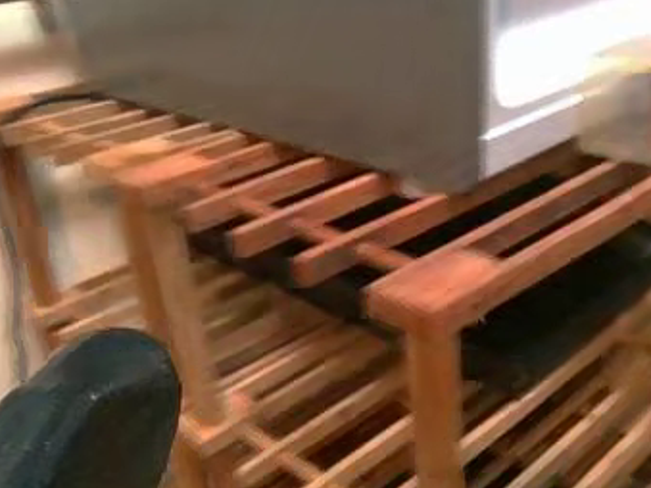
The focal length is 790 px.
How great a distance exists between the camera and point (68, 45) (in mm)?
669

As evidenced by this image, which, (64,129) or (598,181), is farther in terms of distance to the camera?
(64,129)

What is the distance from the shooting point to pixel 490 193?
0.40 m

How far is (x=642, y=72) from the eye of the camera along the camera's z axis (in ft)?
1.31

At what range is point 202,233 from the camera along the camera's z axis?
43.4 centimetres

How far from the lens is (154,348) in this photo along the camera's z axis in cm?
9.5

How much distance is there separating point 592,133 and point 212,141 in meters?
0.23

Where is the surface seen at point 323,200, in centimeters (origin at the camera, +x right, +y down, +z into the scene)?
(0.0, -2.1, 39.5)

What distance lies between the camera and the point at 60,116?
0.60m

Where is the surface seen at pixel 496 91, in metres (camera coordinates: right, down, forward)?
(0.087, -0.077, 0.396)

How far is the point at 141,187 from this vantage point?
436 millimetres

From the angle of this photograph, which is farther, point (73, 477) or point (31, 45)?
point (31, 45)

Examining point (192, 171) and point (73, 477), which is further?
point (192, 171)

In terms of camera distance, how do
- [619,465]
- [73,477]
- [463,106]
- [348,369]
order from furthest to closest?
[348,369] > [619,465] > [463,106] > [73,477]

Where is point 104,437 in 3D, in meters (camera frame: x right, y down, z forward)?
(-0.022, 0.019, 0.077)

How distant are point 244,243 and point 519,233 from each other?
13.2 centimetres

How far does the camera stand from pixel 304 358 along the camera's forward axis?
593 millimetres

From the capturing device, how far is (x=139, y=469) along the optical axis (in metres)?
0.09

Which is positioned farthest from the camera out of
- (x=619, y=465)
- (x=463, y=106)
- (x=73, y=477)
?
(x=619, y=465)

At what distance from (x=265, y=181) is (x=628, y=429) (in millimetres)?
298

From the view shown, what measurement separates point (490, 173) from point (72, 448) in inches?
13.46

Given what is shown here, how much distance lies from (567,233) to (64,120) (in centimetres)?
40.8

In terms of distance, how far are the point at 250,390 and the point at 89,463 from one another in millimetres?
489
